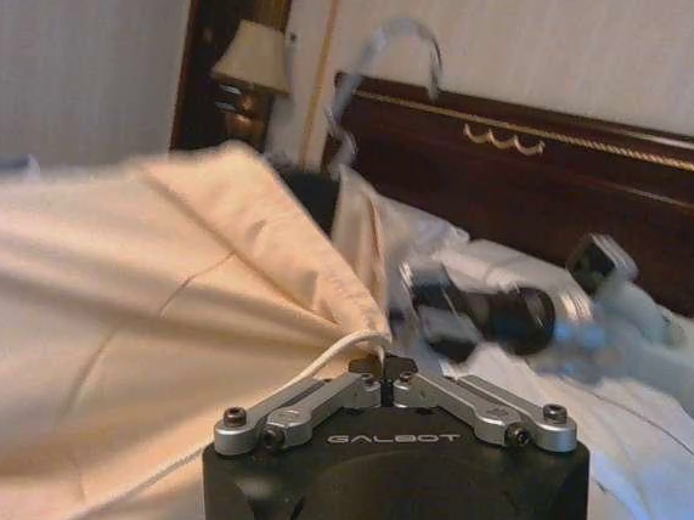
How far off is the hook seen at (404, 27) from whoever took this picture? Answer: Approx. 2.2 meters
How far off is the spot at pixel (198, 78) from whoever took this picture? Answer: Approx. 3.6 meters
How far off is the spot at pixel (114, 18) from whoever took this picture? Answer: Approx. 3.2 meters
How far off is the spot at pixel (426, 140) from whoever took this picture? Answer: Approx. 2.1 meters
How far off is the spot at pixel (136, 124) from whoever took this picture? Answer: Approx. 3.5 meters
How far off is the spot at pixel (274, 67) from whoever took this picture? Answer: Approx. 2.5 meters
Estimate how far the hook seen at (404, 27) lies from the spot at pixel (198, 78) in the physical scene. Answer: Approx. 2.0 meters
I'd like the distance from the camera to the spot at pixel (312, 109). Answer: Approx. 2.6 meters
